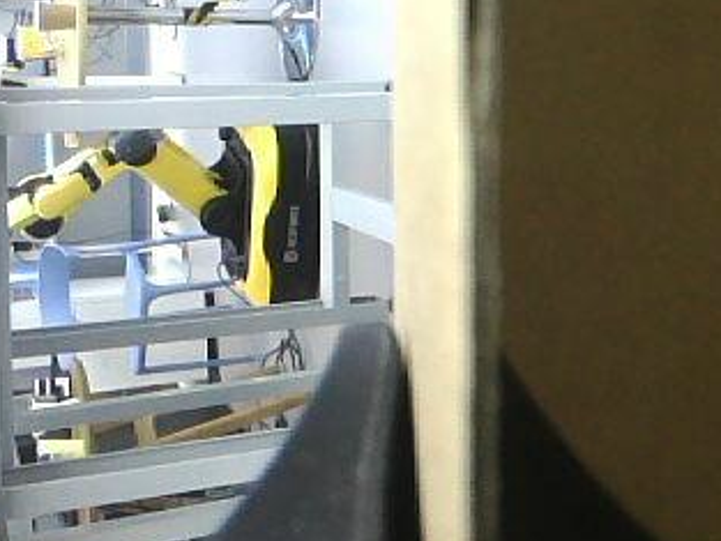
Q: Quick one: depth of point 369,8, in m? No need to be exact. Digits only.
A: 2.7
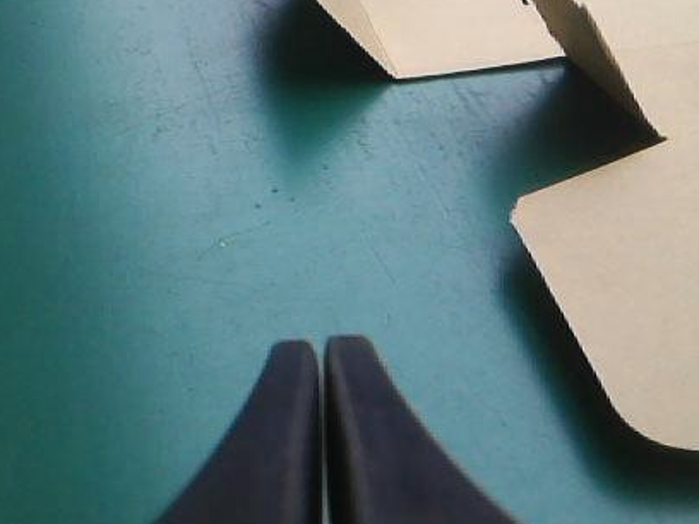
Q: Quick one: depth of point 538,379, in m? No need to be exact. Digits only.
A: 0.3
